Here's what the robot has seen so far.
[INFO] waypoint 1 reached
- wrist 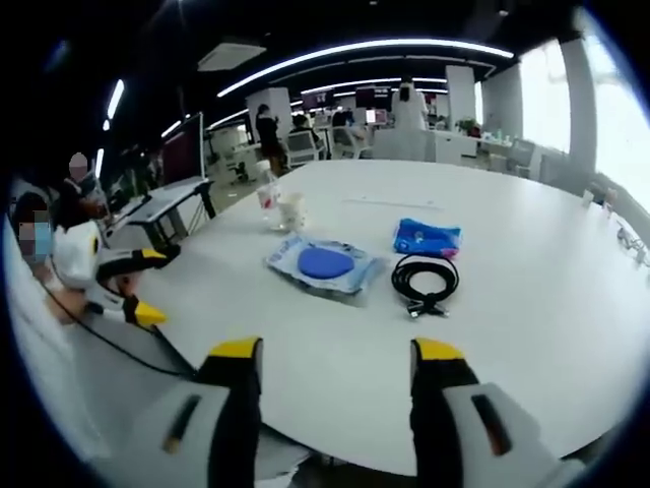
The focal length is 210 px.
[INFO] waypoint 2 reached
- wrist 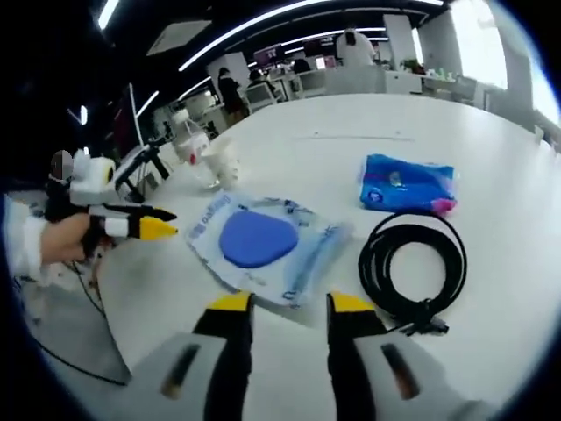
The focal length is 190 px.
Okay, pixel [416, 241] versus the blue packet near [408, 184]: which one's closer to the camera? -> It's pixel [416, 241].
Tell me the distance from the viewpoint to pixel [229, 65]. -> The camera is 410 cm from pixel [229, 65].
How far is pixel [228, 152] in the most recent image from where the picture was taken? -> Pixel [228, 152] in the most recent image sits about 29 cm away.
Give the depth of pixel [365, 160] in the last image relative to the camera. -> About 28 cm.
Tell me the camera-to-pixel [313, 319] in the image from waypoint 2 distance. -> About 14 cm.
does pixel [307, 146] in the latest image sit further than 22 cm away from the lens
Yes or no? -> Yes
